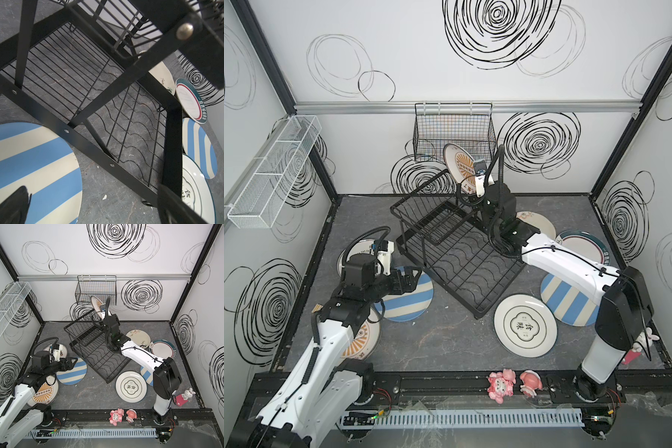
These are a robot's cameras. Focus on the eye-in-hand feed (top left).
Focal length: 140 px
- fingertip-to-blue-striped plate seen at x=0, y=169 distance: 18.4cm
